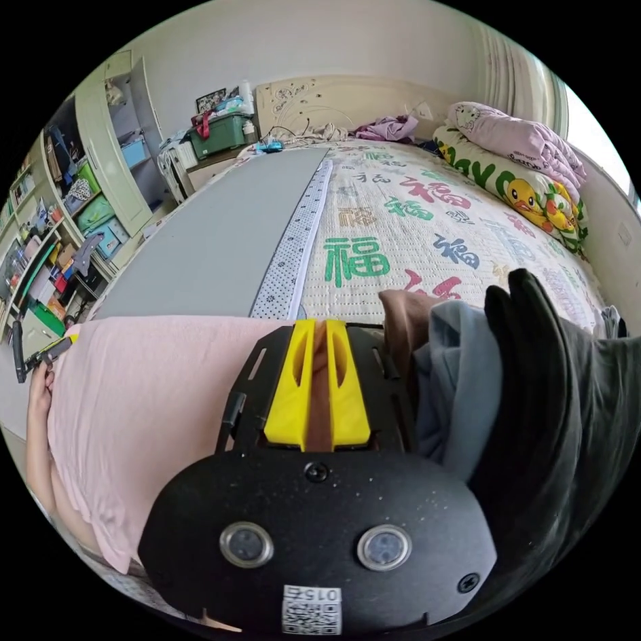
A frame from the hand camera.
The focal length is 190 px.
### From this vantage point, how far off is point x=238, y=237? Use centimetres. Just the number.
33.4

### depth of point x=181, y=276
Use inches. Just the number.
11.2

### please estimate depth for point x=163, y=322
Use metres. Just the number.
0.209

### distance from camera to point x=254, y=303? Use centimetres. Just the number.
24.2

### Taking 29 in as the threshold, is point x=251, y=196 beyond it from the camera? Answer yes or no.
No

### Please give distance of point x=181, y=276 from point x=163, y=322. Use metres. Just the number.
0.116

